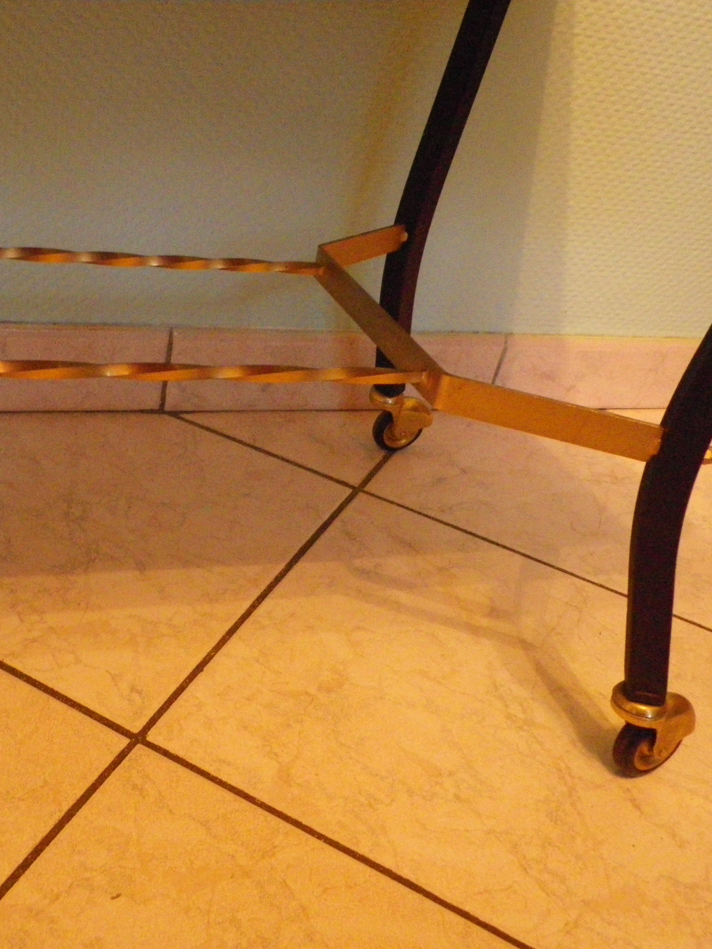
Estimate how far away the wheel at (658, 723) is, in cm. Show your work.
Endpoints: (623, 682), (623, 774)
Actual size: about 5.1 cm
Size in pixels = 774 - 682 = 92 px
Focal length: about 1020 px
Distance from the camera = focal length * actual size / size in pixels = 1020 * 5.1 / 92 = 56.5 cm
